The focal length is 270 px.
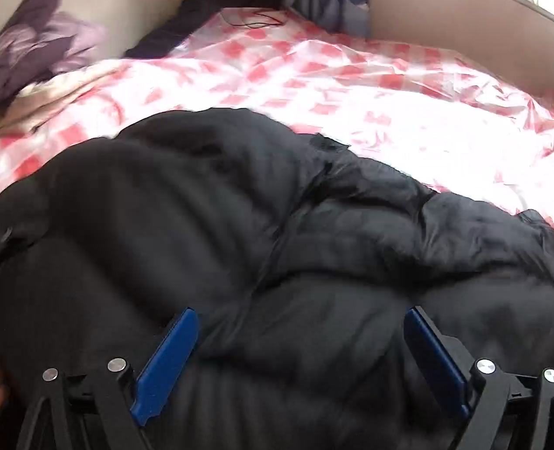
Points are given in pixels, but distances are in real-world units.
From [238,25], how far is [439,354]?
963 millimetres

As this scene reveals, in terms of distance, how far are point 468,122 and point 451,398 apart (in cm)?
56.5

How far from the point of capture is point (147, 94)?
1.713 feet

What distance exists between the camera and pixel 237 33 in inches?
27.29

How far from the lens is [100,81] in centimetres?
46.2

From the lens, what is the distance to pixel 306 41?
661 mm

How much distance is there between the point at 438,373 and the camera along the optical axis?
7.0 cm

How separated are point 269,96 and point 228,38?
35.6 cm

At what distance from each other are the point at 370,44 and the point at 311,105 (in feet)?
1.544

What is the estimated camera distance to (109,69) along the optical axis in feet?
1.552

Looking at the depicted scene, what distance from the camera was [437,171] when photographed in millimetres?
331

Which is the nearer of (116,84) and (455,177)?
(455,177)

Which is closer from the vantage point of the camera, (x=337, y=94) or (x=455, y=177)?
(x=455, y=177)

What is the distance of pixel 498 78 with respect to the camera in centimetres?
48.5

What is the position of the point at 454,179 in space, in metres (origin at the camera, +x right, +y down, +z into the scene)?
(0.252, -0.068, 0.320)

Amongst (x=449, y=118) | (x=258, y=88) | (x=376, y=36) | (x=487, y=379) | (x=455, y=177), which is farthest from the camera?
(x=376, y=36)

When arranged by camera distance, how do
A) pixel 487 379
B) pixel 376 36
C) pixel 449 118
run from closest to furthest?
pixel 487 379, pixel 449 118, pixel 376 36

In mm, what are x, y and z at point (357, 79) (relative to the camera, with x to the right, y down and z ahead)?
(190, -361, 573)

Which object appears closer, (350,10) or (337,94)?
(337,94)

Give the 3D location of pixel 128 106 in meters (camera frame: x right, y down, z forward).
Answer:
(-0.333, -0.262, 0.488)

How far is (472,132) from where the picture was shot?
0.398 metres

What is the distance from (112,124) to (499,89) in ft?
3.069

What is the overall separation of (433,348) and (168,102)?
2.162 feet
